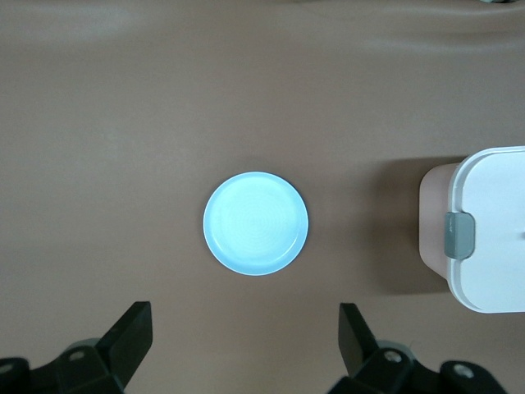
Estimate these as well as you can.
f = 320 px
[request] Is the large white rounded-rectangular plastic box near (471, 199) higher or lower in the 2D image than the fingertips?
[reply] Higher
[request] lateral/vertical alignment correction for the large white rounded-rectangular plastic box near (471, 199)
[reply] 29.2 centimetres right, 4.1 centimetres up
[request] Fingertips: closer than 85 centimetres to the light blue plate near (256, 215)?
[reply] Yes
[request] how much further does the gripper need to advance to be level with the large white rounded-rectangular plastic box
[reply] 27.3 centimetres
